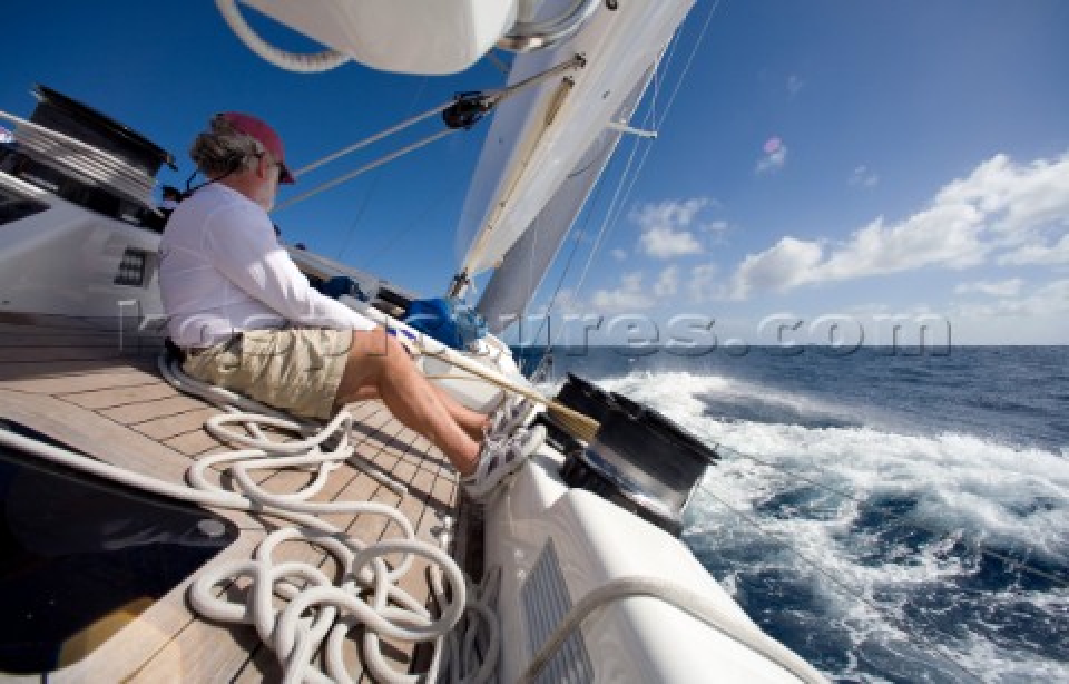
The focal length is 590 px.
[INFO] the red baseball cap located at (263, 137) span: 25 cm
[INFO] the black winch drum located at (635, 455) estimated length: 45 cm
